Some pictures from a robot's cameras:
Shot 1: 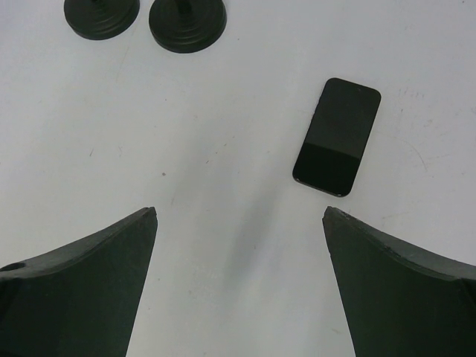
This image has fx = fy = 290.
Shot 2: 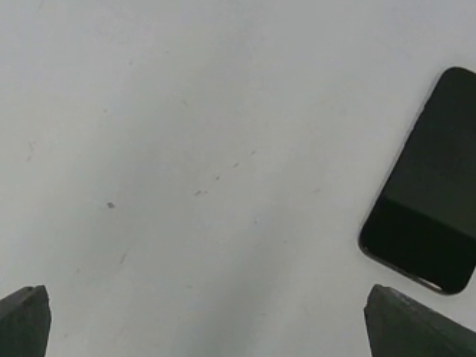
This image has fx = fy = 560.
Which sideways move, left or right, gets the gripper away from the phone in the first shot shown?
left
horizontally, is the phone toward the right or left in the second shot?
right
